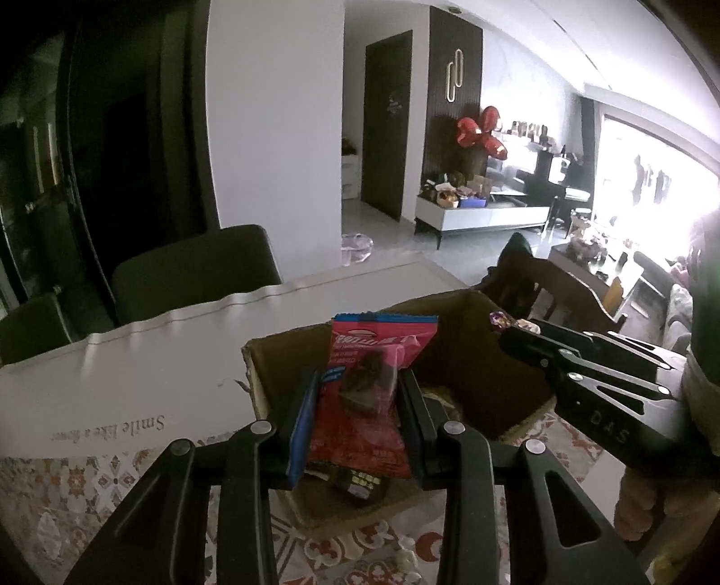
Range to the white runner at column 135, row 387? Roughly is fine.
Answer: 320 mm
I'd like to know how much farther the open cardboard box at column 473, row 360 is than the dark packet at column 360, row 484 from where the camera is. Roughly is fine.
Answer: 65 mm
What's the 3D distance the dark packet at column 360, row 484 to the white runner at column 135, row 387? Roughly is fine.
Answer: 367 mm
